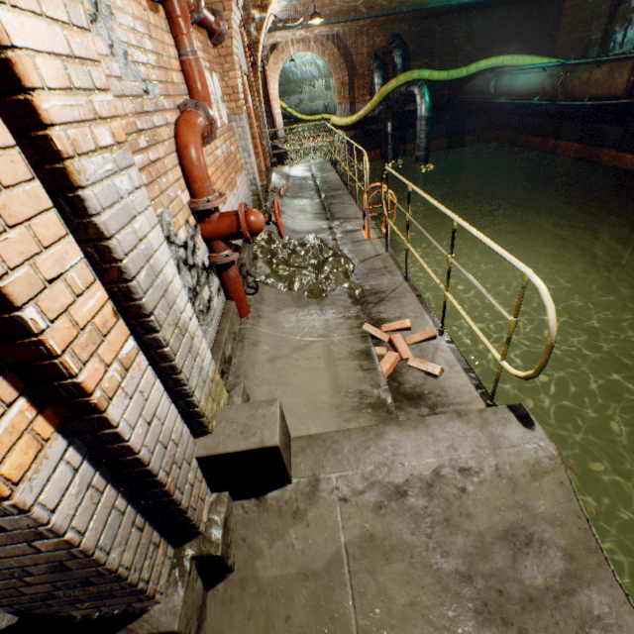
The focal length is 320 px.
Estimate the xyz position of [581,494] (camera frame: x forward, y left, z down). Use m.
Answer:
(6.78, -5.65, 3.80)

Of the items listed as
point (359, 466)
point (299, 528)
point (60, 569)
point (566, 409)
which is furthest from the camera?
point (566, 409)

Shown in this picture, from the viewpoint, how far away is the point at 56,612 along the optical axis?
1.55m

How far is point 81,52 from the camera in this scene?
1155 millimetres

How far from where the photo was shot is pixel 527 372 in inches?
80.7

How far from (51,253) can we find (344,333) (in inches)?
109

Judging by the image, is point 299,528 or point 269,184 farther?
point 269,184

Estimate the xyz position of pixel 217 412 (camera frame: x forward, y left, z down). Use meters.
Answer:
(2.09, 0.66, 0.63)

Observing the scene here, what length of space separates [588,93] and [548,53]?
9.23 meters

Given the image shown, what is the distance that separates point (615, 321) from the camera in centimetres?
1034

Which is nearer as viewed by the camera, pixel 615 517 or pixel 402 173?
pixel 615 517

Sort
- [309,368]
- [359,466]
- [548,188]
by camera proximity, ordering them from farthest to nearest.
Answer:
[548,188] → [309,368] → [359,466]

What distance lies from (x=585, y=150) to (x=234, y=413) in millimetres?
16435

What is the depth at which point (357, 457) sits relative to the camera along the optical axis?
2184mm

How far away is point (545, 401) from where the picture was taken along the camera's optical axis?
8.70 m

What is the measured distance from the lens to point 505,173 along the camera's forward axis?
1709 centimetres

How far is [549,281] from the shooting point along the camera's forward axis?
1266cm

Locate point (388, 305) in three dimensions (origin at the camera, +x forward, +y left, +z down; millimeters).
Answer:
(4062, -920, -146)

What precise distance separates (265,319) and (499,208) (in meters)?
18.9

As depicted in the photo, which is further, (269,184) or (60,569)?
(269,184)

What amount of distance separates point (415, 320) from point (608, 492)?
6.94 meters

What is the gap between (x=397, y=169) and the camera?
54.7ft

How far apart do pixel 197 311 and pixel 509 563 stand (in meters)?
2.59
